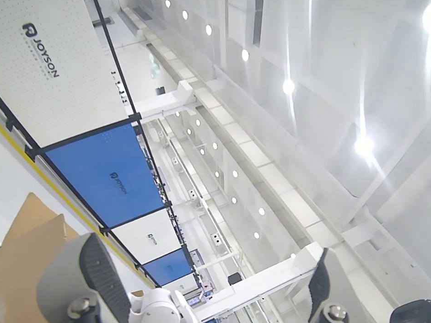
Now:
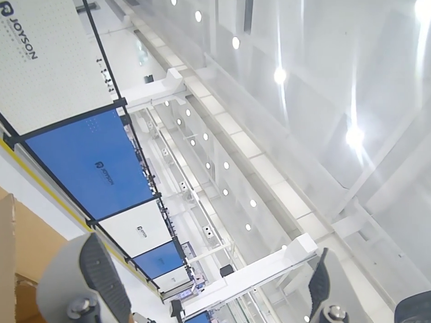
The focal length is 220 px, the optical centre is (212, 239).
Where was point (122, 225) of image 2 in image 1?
[134, 233]
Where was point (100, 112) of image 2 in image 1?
[116, 126]
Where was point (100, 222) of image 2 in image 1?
[112, 230]
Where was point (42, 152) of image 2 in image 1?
[61, 163]
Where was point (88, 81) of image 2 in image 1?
[105, 97]
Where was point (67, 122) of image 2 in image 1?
[84, 135]
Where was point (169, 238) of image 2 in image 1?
[179, 245]
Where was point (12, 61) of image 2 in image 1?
[35, 78]
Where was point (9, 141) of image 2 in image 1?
[30, 153]
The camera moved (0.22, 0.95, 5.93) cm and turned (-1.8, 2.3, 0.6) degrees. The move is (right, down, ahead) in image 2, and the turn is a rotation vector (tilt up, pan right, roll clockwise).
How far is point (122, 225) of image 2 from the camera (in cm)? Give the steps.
Match in image 1: (134, 233)
Lens distortion: small
Without the rotation = (134, 233) rotated by (1.8, -2.3, -0.6) degrees = (124, 227)
Disparity in x = 124 − 122 = 2 px, too small to triangulate
Estimated depth ≈ 354.9 cm
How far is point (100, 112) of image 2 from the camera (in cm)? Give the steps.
Match in image 1: (116, 126)
Lens distortion: small
Without the rotation = (116, 126) rotated by (1.8, -2.3, -0.6) degrees = (102, 116)
Disparity in y = 116 − 112 = 4 px, too small to triangulate
Estimated depth ≈ 211.8 cm
